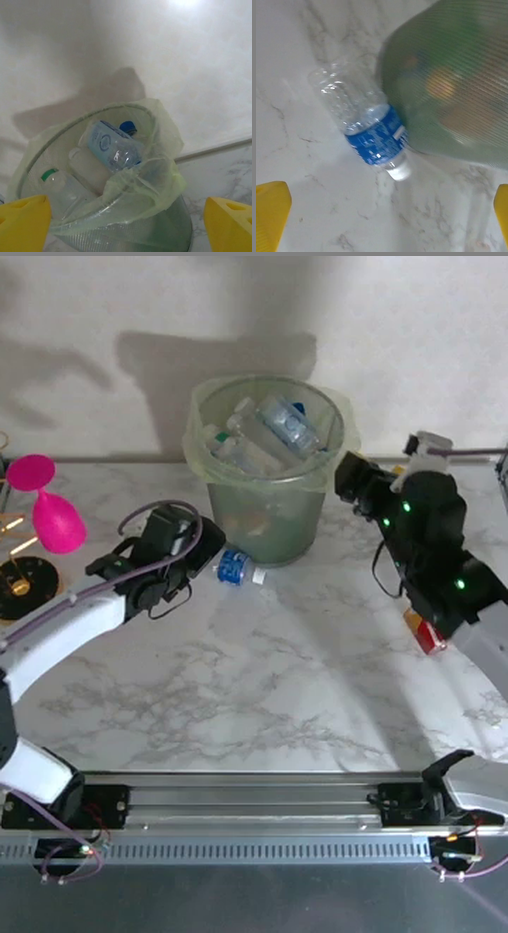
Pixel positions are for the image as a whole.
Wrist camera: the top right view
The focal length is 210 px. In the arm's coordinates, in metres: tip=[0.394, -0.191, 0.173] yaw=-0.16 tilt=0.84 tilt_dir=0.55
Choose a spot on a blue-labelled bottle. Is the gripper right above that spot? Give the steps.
Blue-labelled bottle: at (371, 131)
Where the gripper would land: (293, 153)
Error right in the picture ≈ 0.062 m
Error up in the picture ≈ 0.024 m
Picture right, in the arm's axes = (cos(yaw), sin(yaw)) = (cos(-0.16), sin(-0.16)) = (0.987, -0.159)
Picture up, in the arm's axes = (-sin(yaw), cos(yaw)) = (0.159, 0.987)
Move = error right · picture right + error up · picture up = 0.062 · (0.987, -0.159) + 0.024 · (0.159, 0.987) = (0.065, 0.014) m
Goal = tip + move = (0.394, -0.191) + (0.065, 0.014) = (0.459, -0.177) m
Distance to move = √(0.065² + 0.014²) = 0.066 m
Lined up (within 0.02 m)? 0.066 ≥ 0.02, so no
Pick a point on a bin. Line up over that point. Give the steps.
Bin: at (476, 91)
Where the gripper would land: (293, 153)
Error right in the picture ≈ 0.105 m
Error up in the picture ≈ 0.059 m
Picture right, in the arm's axes = (cos(yaw), sin(yaw)) = (cos(-0.16), sin(-0.16)) = (0.987, -0.159)
Picture up, in the arm's axes = (-sin(yaw), cos(yaw)) = (0.159, 0.987)
Move = error right · picture right + error up · picture up = 0.105 · (0.987, -0.159) + 0.059 · (0.159, 0.987) = (0.113, 0.042) m
Goal = tip + move = (0.394, -0.191) + (0.113, 0.042) = (0.507, -0.149) m
Distance to move = √(0.113² + 0.042²) = 0.121 m
Lined up to begin with (within 0.02 m)? 0.121 ≥ 0.02, so no
